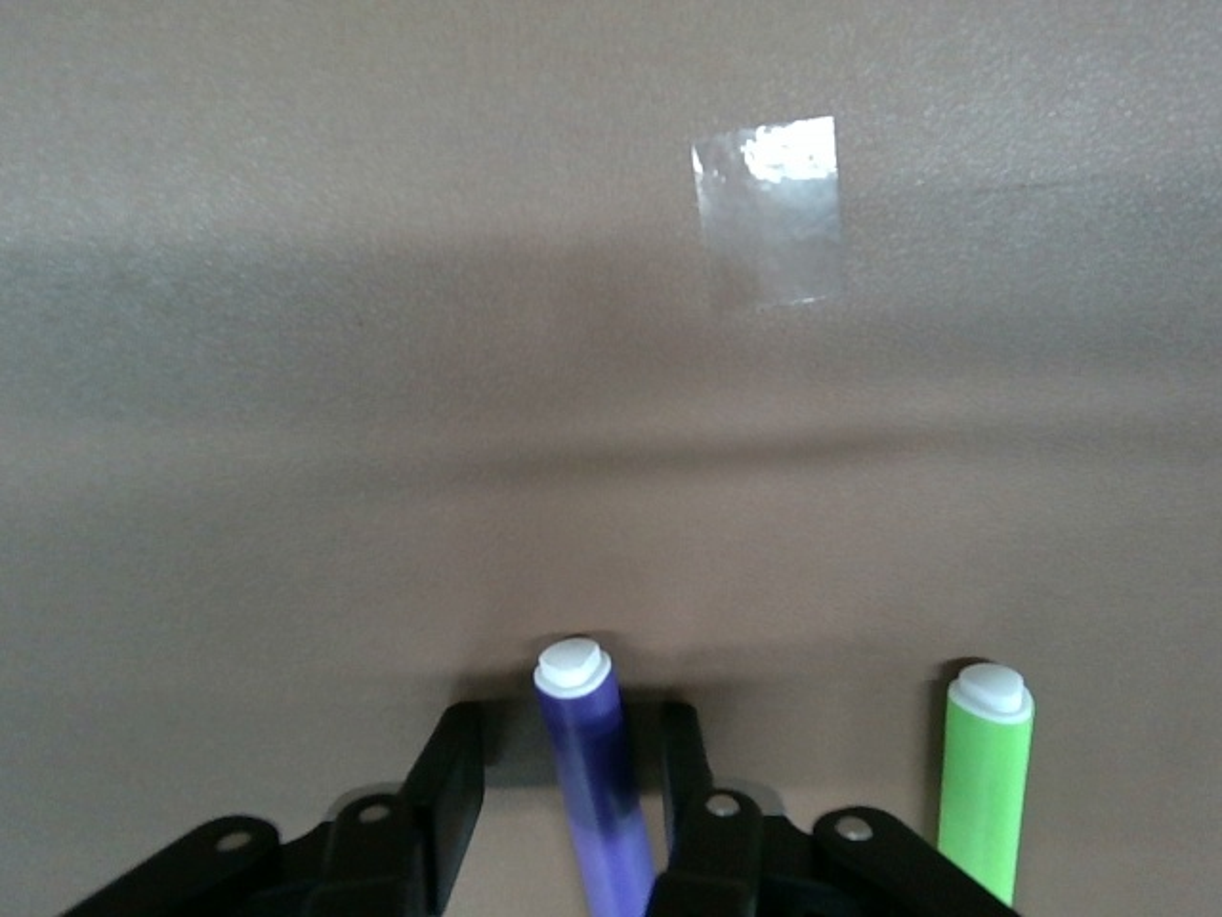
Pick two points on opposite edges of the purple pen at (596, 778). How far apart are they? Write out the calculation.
True size ≈ 1.6 cm
Edges: (560, 788), (634, 769)
Size in pixels = √((634 - 560)² + (788 - 769)²) = 76 px
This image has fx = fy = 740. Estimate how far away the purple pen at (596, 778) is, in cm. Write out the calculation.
Depth = focal length × true size / size in pixels = 740 × 1.6 / 76 = 15.6 cm
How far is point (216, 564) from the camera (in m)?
0.145
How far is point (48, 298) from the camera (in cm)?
13.1
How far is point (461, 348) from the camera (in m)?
0.133
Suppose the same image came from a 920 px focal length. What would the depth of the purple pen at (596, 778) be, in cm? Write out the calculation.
Depth = focal length × true size / size in pixels = 920 × 1.6 / 76 = 19.4 cm
